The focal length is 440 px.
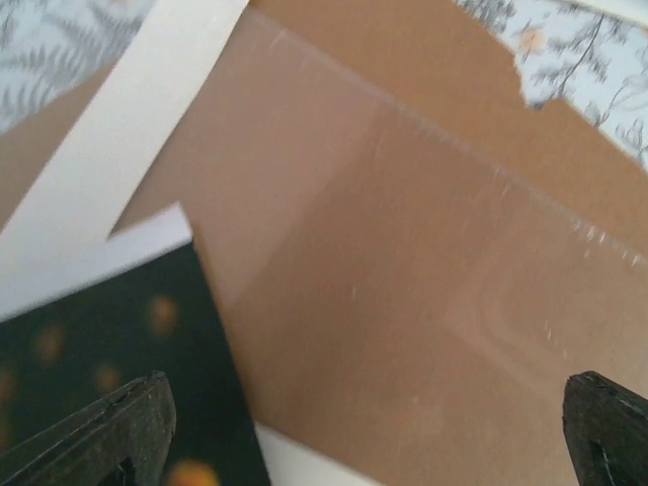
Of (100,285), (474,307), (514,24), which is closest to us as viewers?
(474,307)

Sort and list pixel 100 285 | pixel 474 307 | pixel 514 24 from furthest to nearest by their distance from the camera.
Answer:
pixel 514 24, pixel 100 285, pixel 474 307

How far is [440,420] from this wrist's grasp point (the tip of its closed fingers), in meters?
0.092

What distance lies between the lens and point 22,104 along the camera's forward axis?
249 millimetres

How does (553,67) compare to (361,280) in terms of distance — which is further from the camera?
(553,67)

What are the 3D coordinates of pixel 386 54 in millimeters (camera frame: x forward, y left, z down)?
(221, -32, -96)

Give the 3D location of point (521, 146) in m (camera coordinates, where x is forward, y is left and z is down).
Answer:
(0.199, -0.093, -0.045)

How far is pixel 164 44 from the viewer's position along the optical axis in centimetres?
24.1

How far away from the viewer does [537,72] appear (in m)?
0.213

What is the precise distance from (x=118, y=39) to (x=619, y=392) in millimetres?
283

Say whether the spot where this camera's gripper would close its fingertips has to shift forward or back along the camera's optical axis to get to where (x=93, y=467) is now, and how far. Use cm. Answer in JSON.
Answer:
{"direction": "back", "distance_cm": 2.2}

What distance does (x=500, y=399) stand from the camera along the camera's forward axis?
6.70 inches

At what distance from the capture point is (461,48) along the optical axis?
0.713 feet

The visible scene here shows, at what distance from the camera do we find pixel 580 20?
0.218 metres

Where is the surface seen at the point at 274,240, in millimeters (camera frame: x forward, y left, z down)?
(200, 22, -1)

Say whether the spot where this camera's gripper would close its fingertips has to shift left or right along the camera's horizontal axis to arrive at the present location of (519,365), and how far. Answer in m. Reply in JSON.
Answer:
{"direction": "right", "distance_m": 0.071}

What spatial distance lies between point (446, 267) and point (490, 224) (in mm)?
29

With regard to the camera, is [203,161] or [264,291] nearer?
[264,291]

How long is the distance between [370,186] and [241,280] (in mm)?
72

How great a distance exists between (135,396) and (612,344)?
176mm

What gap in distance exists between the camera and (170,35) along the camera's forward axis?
24.1cm

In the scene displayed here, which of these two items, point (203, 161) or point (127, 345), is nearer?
point (127, 345)

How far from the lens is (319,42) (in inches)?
8.98

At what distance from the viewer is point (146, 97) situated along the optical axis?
0.761ft

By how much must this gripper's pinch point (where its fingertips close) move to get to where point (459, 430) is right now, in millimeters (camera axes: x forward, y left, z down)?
(74, -44, 40)

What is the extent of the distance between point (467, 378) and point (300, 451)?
0.239 ft

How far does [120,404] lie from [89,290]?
138mm
